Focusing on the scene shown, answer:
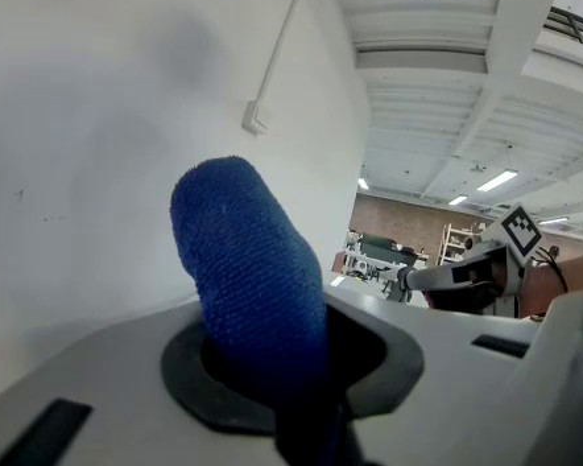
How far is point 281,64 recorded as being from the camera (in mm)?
574

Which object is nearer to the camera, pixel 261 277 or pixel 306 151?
pixel 261 277

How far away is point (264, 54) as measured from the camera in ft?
1.618

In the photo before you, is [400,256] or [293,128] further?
[400,256]

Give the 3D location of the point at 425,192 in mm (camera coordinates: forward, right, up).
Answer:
(4639, 3529, 940)

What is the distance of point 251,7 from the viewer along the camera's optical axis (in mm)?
362

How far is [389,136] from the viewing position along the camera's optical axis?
260.5cm

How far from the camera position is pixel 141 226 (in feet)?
1.267

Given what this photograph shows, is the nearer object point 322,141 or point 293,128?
point 293,128

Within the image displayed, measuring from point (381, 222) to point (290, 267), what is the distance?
647.3cm

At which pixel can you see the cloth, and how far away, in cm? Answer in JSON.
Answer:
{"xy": [249, 264], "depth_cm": 6.5}

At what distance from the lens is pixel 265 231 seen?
69mm

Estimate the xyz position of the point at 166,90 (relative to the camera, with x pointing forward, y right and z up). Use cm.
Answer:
(31.2, -27.3, 29.8)

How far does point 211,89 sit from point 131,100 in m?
0.213

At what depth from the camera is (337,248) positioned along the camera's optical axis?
2135 millimetres

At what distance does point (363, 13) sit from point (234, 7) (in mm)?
1244

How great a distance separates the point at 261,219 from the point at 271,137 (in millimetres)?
700

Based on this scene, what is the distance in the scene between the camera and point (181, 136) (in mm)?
389
